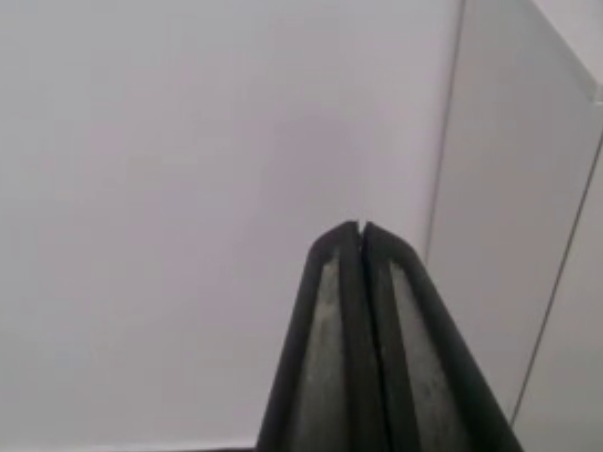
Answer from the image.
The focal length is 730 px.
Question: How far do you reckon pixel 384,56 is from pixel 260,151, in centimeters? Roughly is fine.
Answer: Approximately 14 centimeters.

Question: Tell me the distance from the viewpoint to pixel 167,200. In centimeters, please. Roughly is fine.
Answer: 68 centimeters.

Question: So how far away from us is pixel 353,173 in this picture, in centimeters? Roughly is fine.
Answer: Looks like 68 centimeters.

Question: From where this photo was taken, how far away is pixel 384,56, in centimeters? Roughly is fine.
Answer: That's 61 centimeters.

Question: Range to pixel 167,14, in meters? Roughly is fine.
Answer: Depth: 0.58 meters.

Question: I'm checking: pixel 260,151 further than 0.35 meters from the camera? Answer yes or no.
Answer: Yes

